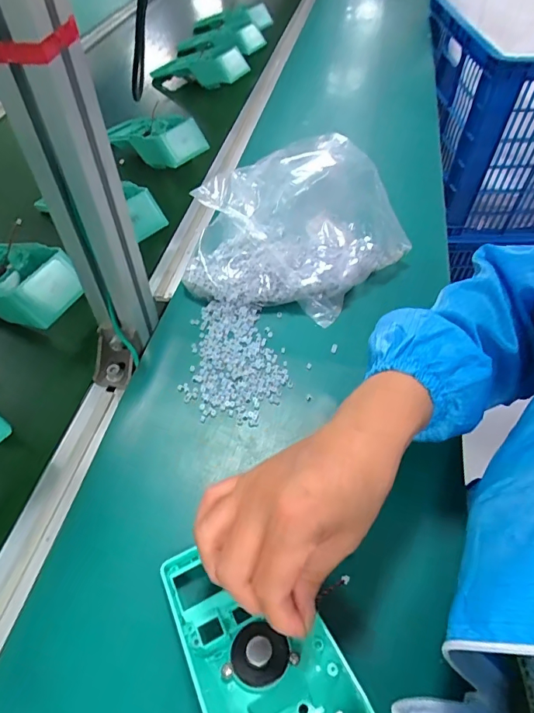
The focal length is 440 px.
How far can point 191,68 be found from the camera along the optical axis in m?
0.818

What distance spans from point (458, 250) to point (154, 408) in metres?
0.997

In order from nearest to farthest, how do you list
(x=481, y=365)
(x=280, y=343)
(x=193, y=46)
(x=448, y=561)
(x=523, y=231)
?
(x=481, y=365) < (x=448, y=561) < (x=280, y=343) < (x=193, y=46) < (x=523, y=231)

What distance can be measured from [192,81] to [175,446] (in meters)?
0.773

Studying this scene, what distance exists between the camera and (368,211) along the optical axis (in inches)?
19.26

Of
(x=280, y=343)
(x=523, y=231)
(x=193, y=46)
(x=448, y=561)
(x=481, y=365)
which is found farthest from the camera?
(x=523, y=231)

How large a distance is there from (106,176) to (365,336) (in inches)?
10.71

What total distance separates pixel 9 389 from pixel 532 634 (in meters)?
0.442

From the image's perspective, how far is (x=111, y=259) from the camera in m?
0.348

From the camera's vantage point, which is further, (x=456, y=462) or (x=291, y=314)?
(x=291, y=314)

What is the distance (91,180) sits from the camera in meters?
0.302

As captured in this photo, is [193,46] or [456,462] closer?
[456,462]

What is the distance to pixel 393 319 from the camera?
332mm

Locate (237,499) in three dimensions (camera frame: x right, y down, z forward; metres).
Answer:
(-0.018, 0.085, 0.264)

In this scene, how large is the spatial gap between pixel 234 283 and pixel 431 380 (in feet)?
0.820

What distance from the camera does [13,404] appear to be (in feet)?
1.372

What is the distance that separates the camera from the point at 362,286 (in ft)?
1.642

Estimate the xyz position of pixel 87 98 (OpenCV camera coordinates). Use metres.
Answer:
(-0.112, -0.161, 0.277)

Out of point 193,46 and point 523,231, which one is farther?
point 523,231

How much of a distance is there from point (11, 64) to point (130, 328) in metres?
0.210

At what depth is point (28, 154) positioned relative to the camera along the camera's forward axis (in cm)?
28.7

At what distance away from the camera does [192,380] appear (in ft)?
1.362

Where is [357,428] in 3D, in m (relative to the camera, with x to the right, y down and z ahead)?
(0.054, 0.043, 0.266)
